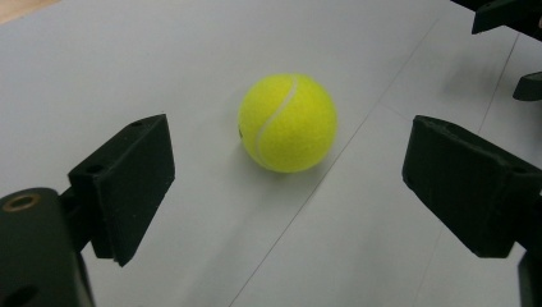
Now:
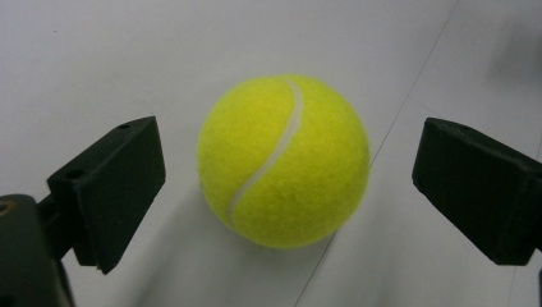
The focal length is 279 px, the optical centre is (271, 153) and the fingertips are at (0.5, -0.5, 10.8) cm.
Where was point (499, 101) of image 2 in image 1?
[447, 109]
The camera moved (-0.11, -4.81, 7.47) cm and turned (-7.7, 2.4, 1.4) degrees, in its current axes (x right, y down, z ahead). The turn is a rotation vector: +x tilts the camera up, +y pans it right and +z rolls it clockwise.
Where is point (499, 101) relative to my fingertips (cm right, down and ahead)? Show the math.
Same point in image 1: (447, 109)
Lens distortion: small
Corrected for the turn = (447, 109) rotated by (7.7, -2.4, -1.4) degrees = (435, 67)
Disparity in x = 435 - 499 = -64 px
Pixels from centre = 435 - 271 = 164 px
Depth = (focal length × move right - pixels from centre × move ahead) / disparity = (279 × (-0.11) - 164 × 7.47) / (-64) = (-30.69 - 1225.08) / (-64) = -1255.77 / (-64) = 19.6 cm
Right of the camera ≈ 16.2 cm
Down from the camera ≈ -3.7 cm
From the fingertips = (right, down, depth) - fingertips = (16.2, -3.7, 19.6) - (0.5, -0.5, 10.8) = (15.7, -3.2, 8.8) cm
Between the fingers? no
